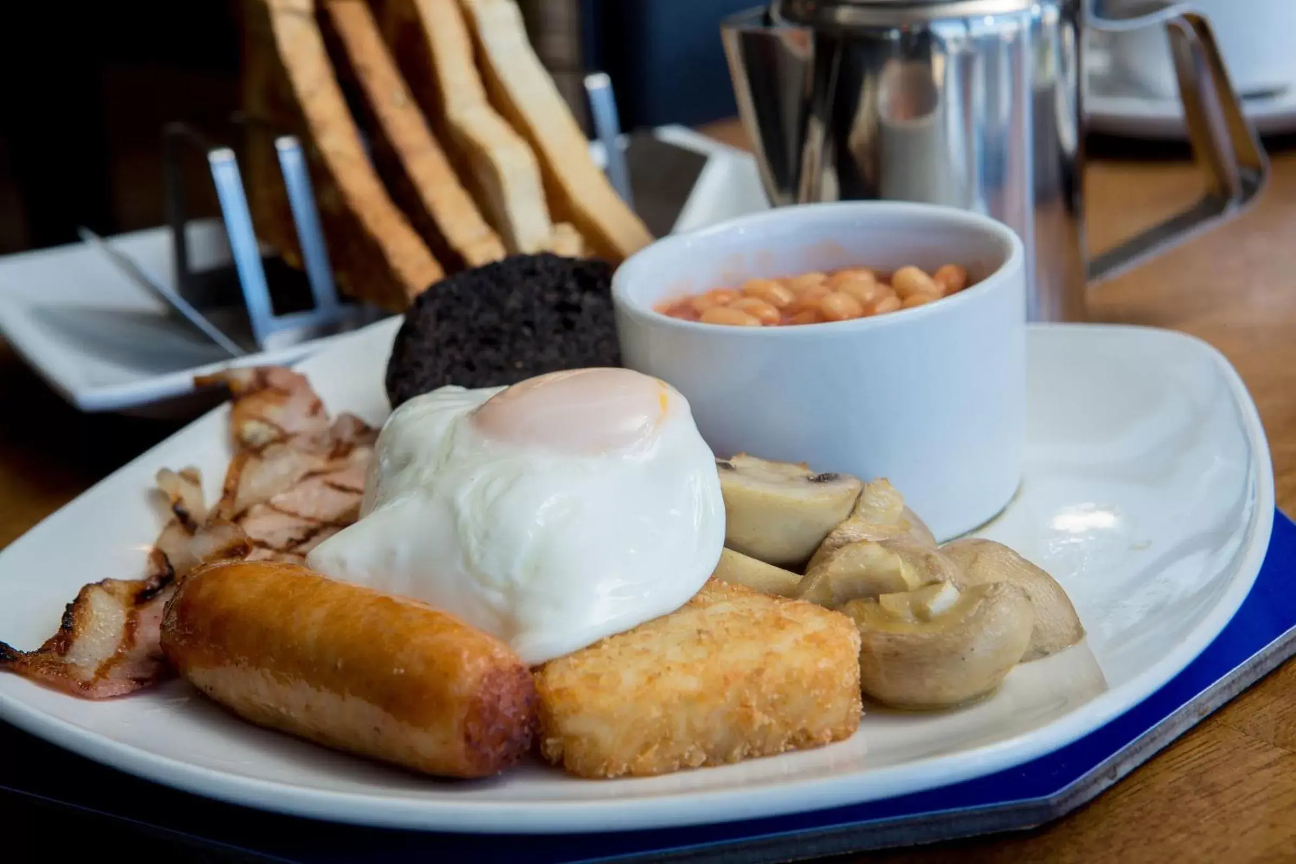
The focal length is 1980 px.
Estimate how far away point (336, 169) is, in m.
0.679
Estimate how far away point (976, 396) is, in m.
0.485
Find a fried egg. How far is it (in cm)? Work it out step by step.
Location: (538, 508)
Edge pixels: (312, 551), (721, 496)
Apparent size = sqrt((721 - 312)**2 + (551 - 496)**2) = 413 px
Actual size ~ 8.9 cm
Depth = focal length * actual size / apparent size = 1980 * 8.9 / 413 = 42.7 cm
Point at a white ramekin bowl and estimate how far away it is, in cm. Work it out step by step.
Location: (853, 368)
Edge pixels: (612, 283), (1024, 407)
Apparent size = sqrt((1024 - 612)**2 + (407 - 283)**2) = 430 px
Actual size ~ 10.5 cm
Depth = focal length * actual size / apparent size = 1980 * 10.5 / 430 = 48.3 cm
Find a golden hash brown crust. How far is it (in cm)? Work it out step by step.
Location: (704, 688)
Edge pixels: (541, 722), (857, 654)
Apparent size = sqrt((857 - 541)**2 + (722 - 654)**2) = 323 px
Actual size ~ 6.4 cm
Depth = focal length * actual size / apparent size = 1980 * 6.4 / 323 = 39.2 cm
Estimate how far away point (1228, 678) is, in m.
0.412
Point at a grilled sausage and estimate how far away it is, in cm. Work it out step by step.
Location: (351, 667)
Edge pixels: (167, 608), (533, 727)
Apparent size = sqrt((533 - 167)**2 + (727 - 608)**2) = 385 px
Actual size ~ 7.7 cm
Depth = focal length * actual size / apparent size = 1980 * 7.7 / 385 = 39.6 cm
